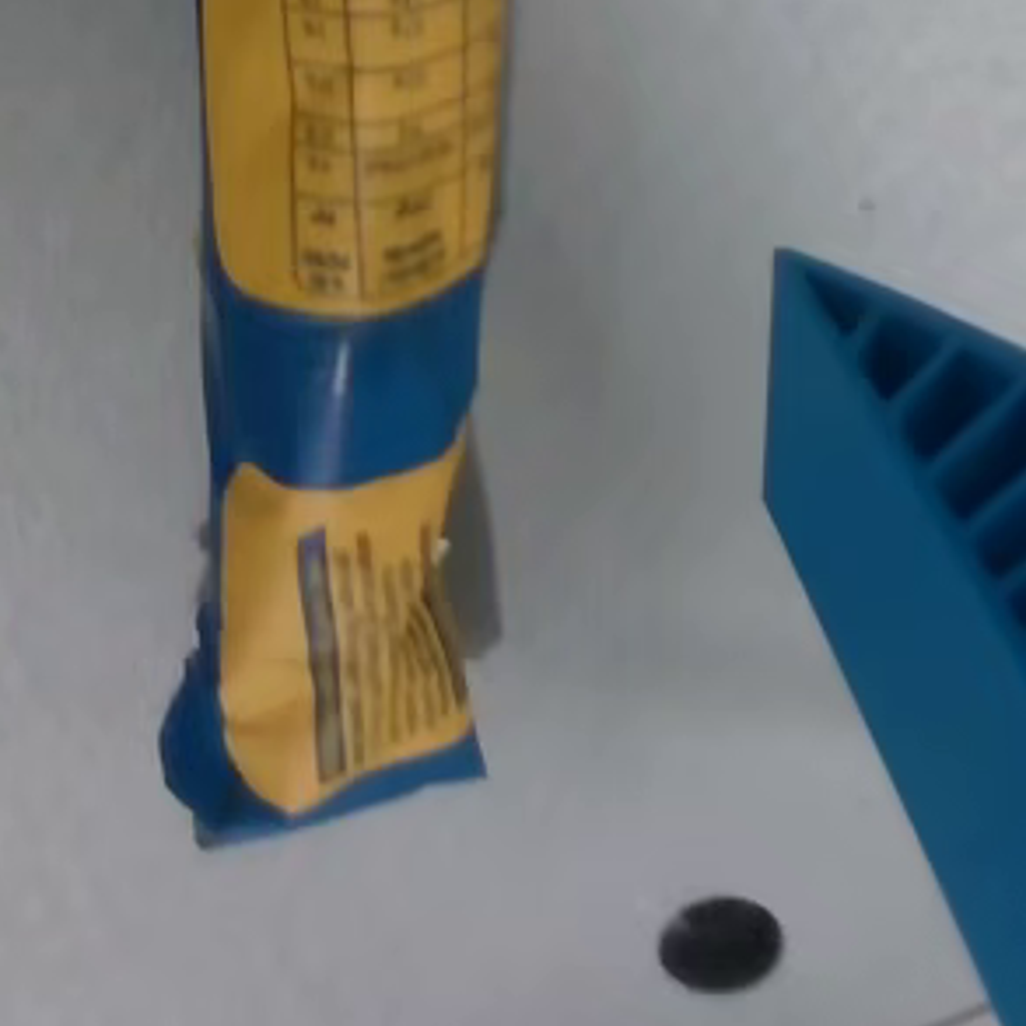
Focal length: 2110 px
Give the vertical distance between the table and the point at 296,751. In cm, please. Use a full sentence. Relative to the table, the height of the point at 296,751 is 3.1 cm.
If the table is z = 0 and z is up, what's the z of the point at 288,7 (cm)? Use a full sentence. The point at 288,7 is 3.2 cm above the table.
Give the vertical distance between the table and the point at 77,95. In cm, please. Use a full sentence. Measured up from the table, the point at 77,95 is at 0.0 cm.
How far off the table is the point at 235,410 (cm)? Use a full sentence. Relative to the table, the height of the point at 235,410 is 2.6 cm.
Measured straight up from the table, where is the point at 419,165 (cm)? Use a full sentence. Measured up from the table, the point at 419,165 is at 3.4 cm.
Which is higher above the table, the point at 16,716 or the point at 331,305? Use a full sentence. Of the point at 16,716 and the point at 331,305, the point at 331,305 is higher.
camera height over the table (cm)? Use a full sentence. The lens's height over the table is 23.7 cm.
